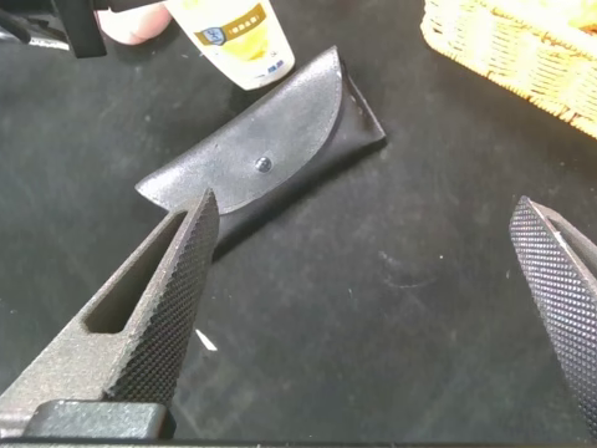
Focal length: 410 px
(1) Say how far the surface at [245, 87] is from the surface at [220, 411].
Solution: around 0.233 m
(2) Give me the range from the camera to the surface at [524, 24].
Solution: around 0.207 m
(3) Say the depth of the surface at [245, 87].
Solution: around 0.319 m
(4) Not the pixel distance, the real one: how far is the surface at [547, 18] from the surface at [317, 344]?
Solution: around 0.224 m
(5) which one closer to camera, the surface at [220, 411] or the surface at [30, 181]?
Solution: the surface at [220, 411]
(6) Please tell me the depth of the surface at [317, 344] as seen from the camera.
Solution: around 0.254 m
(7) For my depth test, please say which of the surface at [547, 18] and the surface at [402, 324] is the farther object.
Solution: the surface at [402, 324]
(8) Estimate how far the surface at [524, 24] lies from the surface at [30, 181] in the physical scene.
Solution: around 0.403 m
